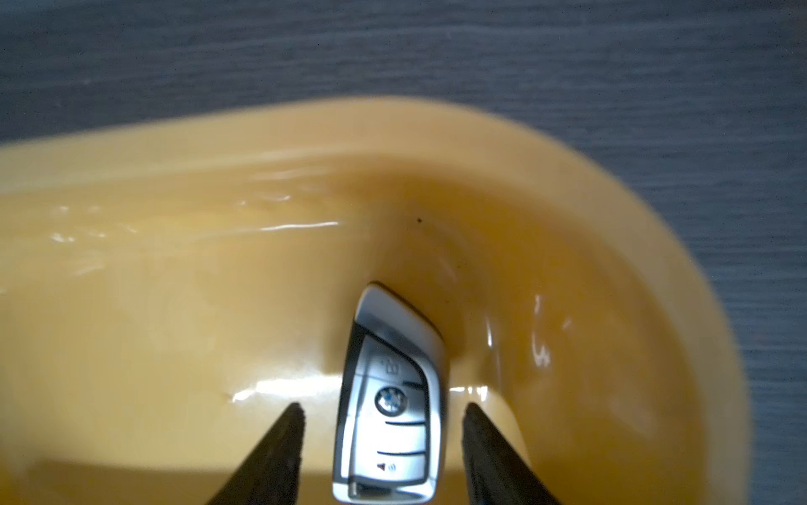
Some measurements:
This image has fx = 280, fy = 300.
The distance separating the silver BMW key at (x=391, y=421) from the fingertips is 0.4cm.
